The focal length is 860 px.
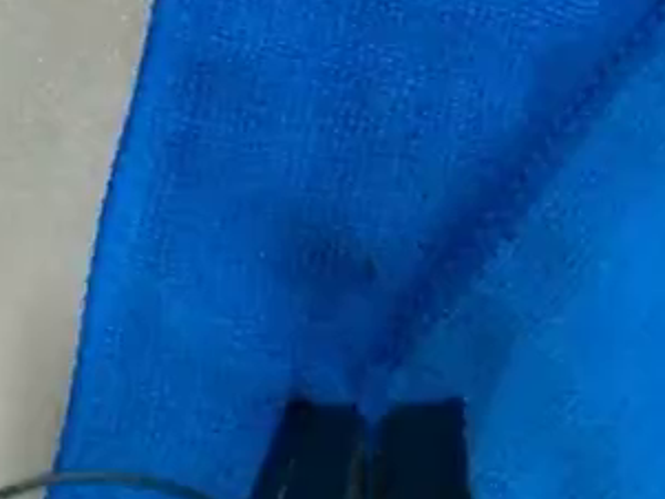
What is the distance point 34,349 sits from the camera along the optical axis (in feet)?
0.56

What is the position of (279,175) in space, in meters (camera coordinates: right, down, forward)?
(-0.009, -0.014, 0.158)

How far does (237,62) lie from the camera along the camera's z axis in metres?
0.15

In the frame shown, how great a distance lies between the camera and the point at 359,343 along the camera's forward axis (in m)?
0.17

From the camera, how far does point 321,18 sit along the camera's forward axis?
152mm

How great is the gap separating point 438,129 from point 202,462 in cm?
7.8

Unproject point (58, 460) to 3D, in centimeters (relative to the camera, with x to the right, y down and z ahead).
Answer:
(-5.2, 4.0, 17.3)

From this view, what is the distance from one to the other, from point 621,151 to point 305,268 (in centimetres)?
6.4

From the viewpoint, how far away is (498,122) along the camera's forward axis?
15.9 cm

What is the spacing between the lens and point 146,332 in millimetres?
166

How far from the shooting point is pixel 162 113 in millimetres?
157

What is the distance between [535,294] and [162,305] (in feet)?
0.23

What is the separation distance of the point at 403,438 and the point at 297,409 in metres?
0.02

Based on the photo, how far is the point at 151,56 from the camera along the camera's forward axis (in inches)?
6.08

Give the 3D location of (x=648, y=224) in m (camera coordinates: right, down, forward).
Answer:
(0.062, -0.005, 0.162)

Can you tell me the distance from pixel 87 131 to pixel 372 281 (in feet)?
0.20

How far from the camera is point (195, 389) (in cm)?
16.8
